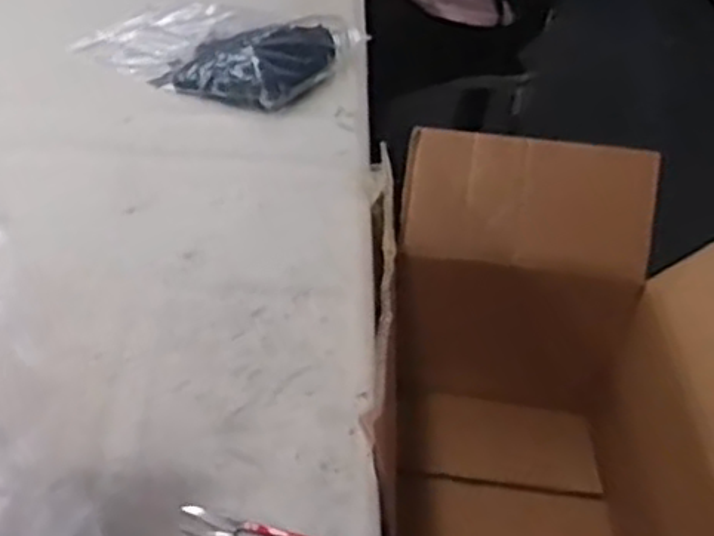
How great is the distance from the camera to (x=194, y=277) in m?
0.74

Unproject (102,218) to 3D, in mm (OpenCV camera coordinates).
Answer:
(-230, -46, 780)

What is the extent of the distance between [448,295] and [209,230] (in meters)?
0.28

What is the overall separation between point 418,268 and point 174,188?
268 mm

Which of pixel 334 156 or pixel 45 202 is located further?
pixel 334 156

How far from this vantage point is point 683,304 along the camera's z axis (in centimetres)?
86.9

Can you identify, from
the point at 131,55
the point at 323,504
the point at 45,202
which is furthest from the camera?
the point at 131,55

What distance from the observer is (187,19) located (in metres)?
1.17

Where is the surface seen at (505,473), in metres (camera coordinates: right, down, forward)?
(0.155, 0.223, 0.988)

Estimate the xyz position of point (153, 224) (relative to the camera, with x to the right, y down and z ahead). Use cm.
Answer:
(-18.2, -3.9, 77.7)

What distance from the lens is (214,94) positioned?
979 mm

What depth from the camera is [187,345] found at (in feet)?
2.14

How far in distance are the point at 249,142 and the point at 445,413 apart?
0.36m

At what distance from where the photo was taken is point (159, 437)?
1.926 feet

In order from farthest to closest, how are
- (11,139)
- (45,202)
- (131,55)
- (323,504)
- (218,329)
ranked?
(131,55) → (11,139) → (45,202) → (218,329) → (323,504)

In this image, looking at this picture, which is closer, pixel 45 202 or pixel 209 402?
pixel 209 402

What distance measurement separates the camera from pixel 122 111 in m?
0.94

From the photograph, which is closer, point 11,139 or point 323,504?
point 323,504

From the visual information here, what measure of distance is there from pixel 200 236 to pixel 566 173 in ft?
1.26

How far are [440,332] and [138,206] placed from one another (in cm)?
35.1

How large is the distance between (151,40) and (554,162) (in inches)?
20.46

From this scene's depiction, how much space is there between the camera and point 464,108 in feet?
6.31

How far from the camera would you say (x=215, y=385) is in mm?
630
